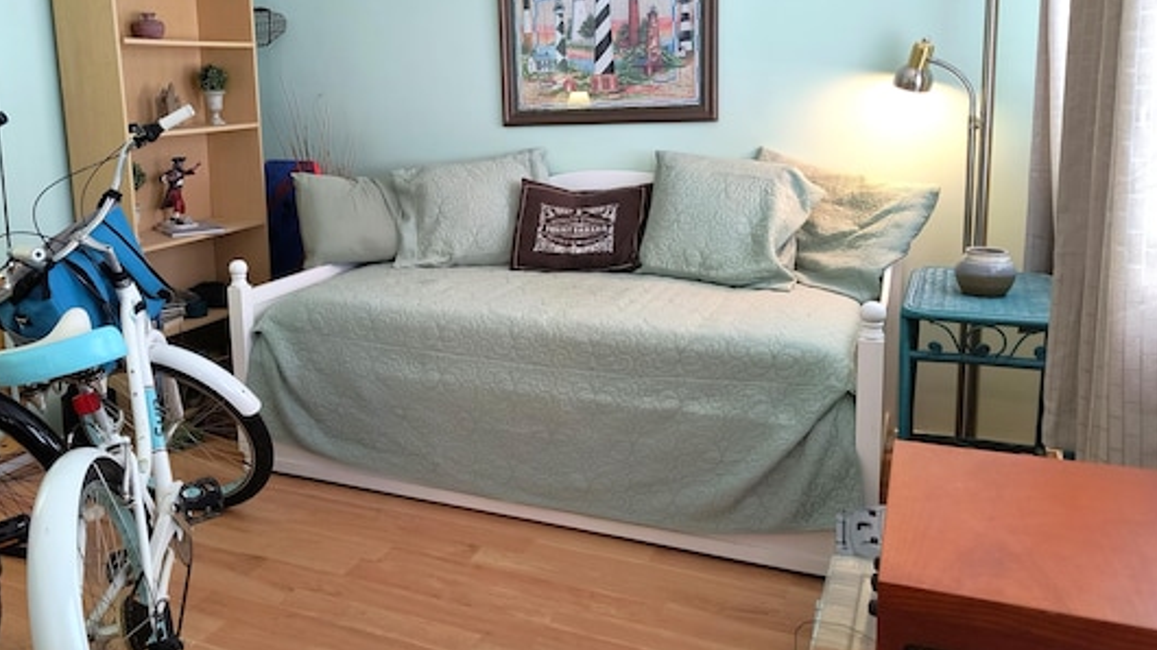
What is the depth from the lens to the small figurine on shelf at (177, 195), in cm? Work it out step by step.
Opposite edges: (182, 156), (171, 223)
True size parallel to the image plane: about 26.8 cm
Apparent size = sqrt((182 - 171)^2 + (223 - 156)^2) = 68 px
Focal length: about 950 px
Distance = focal length * true size / apparent size = 950 * 26.8 / 68 = 374.4 cm
